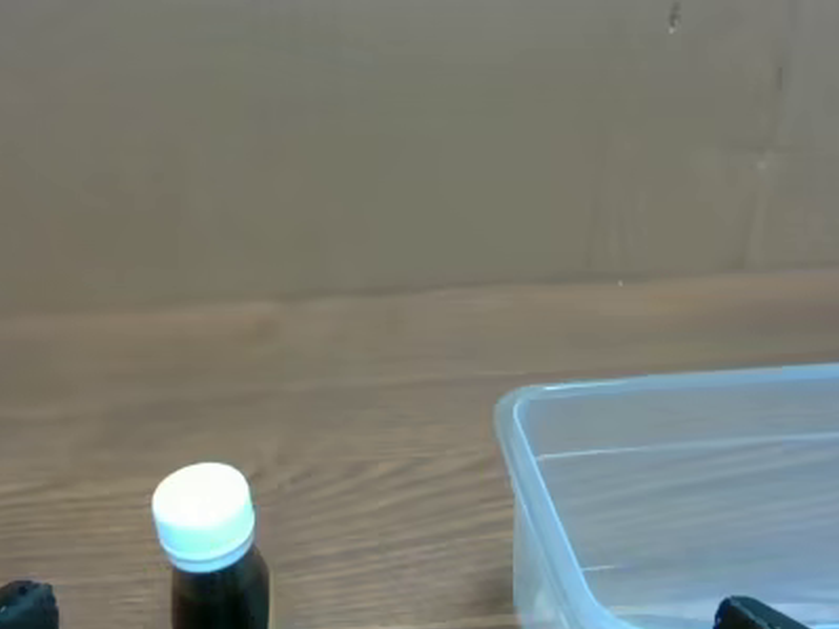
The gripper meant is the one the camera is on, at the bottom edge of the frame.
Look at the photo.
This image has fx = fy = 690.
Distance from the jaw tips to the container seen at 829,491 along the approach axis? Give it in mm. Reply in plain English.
The fingertips would come level with the container seen at 829,491 after a forward move of 186 millimeters.
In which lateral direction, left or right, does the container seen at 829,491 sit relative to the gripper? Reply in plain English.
The container seen at 829,491 is positioned to the gripper's right.
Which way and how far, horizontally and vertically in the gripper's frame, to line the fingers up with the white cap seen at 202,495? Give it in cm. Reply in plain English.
The in-plane displacement from the gripper axis to the white cap seen at 202,495 amounts to 5.3 centimeters to the left and 5.0 centimeters down.
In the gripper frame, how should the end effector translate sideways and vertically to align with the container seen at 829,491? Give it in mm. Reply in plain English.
The sideways and vertical offset from the gripper's axis to the container seen at 829,491 is 205 millimeters to the right and 110 millimeters down.
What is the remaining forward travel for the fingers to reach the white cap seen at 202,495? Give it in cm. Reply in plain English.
The forward offset of the white cap seen at 202,495 from the gripper's fingertips along the gripper's axis is 9.9 centimeters.
